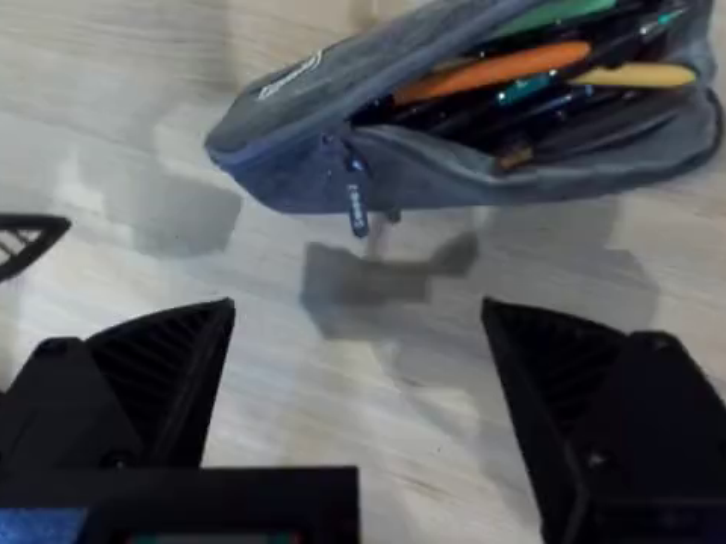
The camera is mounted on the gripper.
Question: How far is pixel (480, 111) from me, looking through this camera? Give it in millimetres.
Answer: ~251 millimetres

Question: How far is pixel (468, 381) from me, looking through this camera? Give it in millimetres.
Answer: ~325 millimetres

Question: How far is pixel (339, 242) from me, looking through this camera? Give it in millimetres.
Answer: ~324 millimetres

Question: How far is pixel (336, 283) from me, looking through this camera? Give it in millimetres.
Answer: ~329 millimetres

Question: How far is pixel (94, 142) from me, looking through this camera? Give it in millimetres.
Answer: ~343 millimetres

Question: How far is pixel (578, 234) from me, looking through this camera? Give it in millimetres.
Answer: ~296 millimetres

